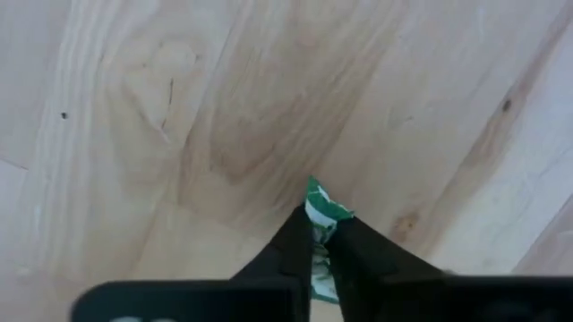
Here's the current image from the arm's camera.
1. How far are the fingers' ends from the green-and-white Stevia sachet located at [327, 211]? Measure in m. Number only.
0.015
